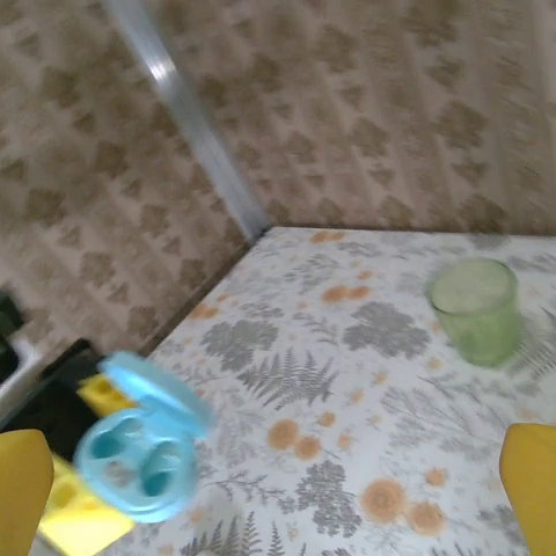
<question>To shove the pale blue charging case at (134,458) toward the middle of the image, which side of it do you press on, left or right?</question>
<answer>left</answer>
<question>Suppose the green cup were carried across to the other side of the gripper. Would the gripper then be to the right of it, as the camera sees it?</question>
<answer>yes</answer>
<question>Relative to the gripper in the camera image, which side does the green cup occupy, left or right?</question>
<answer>right</answer>
